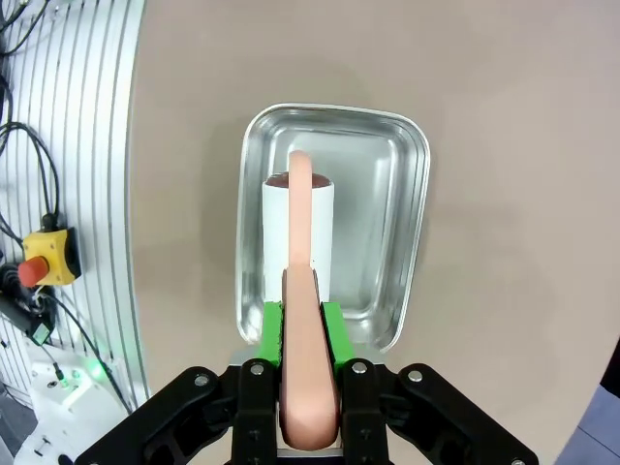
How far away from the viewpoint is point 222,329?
0.322 metres

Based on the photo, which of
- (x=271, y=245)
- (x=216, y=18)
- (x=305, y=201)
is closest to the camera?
(x=305, y=201)

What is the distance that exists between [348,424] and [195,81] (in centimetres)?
28.3

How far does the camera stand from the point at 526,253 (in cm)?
29.8

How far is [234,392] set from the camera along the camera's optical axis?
0.097m

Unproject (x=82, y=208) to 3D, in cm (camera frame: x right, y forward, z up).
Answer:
(-34.2, 44.8, 4.4)

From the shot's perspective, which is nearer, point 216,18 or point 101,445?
point 101,445

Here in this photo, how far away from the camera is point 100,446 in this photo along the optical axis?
0.217 ft

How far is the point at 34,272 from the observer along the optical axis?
37.3 centimetres

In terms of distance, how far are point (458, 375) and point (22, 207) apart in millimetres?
680

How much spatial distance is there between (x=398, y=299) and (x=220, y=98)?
0.715 feet

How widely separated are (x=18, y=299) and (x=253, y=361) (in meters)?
0.623

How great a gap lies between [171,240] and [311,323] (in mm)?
217

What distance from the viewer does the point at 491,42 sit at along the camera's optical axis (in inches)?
9.95

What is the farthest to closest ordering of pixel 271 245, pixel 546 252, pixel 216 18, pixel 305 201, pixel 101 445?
pixel 546 252, pixel 216 18, pixel 271 245, pixel 305 201, pixel 101 445

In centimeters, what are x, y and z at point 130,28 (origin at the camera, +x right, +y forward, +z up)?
(-25.2, 38.0, 29.1)

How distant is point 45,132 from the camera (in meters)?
0.417

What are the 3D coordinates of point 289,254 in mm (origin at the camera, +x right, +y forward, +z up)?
(-11, 172, -8)

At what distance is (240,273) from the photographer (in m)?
0.248

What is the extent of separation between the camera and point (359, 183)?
0.944 feet

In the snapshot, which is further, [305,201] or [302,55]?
[302,55]

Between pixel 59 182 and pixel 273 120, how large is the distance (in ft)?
1.331

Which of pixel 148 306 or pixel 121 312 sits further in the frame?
pixel 121 312
